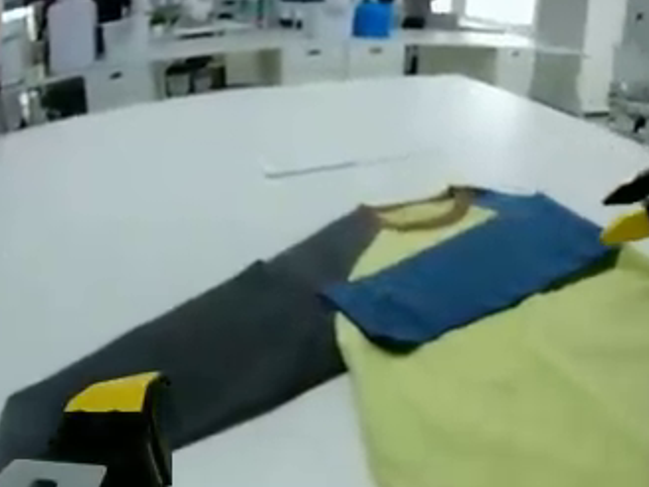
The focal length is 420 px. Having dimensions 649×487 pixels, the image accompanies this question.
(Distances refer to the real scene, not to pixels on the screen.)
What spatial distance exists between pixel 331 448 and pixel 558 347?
184 millimetres

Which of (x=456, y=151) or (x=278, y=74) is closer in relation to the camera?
(x=456, y=151)

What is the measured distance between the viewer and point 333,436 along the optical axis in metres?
0.242

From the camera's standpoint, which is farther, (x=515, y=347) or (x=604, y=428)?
(x=515, y=347)

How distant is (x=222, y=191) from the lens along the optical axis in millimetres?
536

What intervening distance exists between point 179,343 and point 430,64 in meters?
3.448

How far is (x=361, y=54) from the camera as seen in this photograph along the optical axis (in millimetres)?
2352

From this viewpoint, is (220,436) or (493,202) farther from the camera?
(493,202)

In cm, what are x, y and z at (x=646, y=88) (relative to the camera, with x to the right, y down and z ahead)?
(241.8, -117.9, 236.1)

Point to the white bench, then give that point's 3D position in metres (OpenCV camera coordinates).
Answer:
(159, 214), at (-0.203, -0.031, 0.486)

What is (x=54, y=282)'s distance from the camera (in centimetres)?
37.2

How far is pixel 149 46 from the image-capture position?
218.1cm

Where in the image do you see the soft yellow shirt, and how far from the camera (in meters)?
[553,432], 0.218 meters

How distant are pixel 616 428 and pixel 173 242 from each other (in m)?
0.432

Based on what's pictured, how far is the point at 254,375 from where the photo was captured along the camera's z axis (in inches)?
10.94

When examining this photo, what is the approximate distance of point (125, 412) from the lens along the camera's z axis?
0.090 m

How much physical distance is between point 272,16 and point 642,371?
5989mm

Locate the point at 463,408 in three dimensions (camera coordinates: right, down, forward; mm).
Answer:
(85, 109, 247)

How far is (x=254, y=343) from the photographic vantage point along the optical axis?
302 mm
